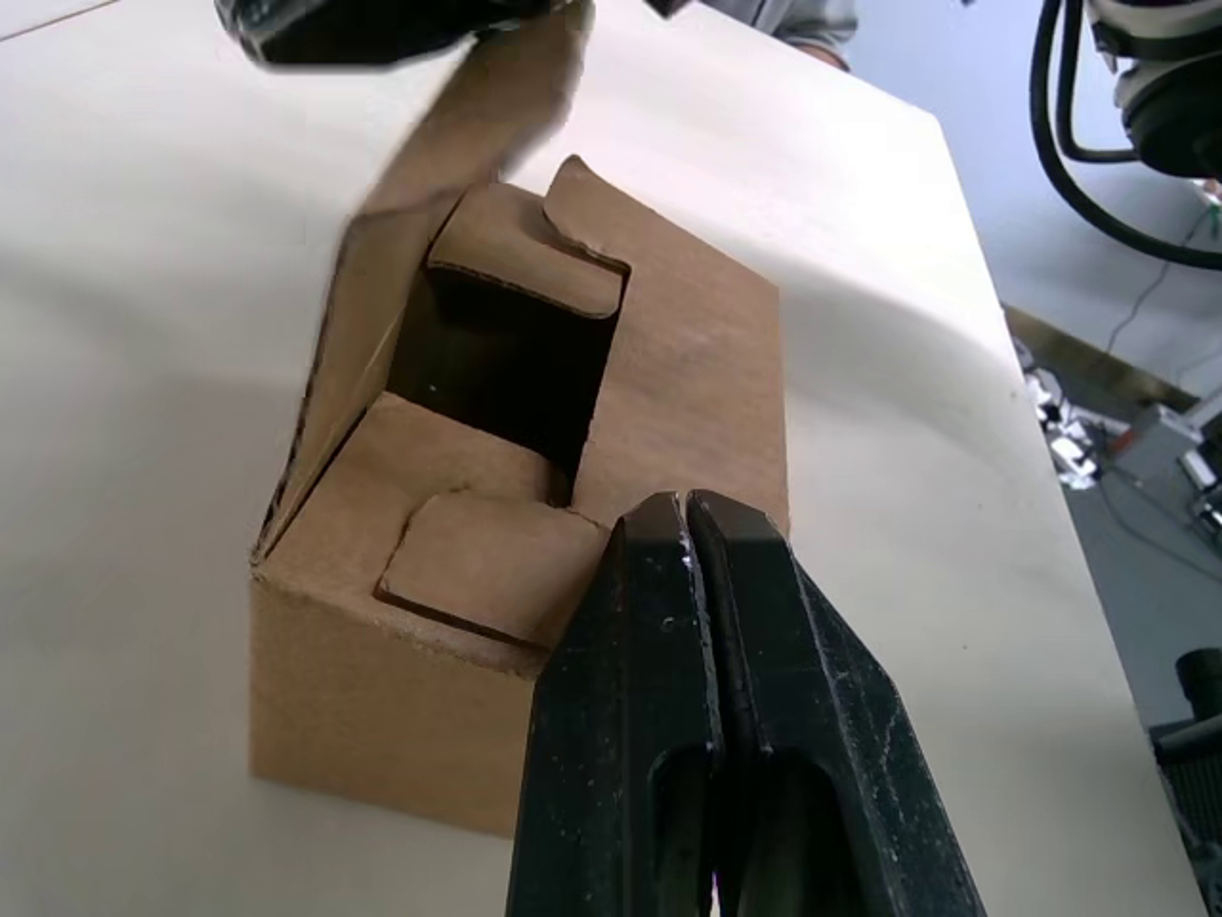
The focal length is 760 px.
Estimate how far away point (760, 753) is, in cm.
5.6
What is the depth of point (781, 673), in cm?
6.1
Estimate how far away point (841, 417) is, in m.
0.235
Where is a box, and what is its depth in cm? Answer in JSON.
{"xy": [472, 505], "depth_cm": 9.1}
